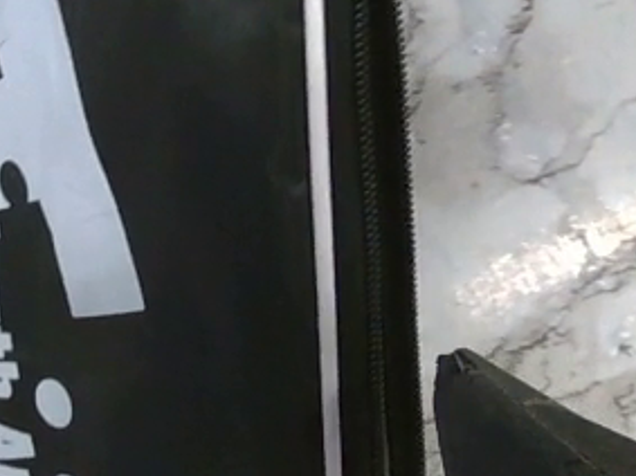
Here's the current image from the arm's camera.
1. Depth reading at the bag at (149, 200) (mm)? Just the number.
160
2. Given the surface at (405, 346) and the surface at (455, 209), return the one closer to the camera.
surface at (405, 346)
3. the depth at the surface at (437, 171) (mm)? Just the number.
273
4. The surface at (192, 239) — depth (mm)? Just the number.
158
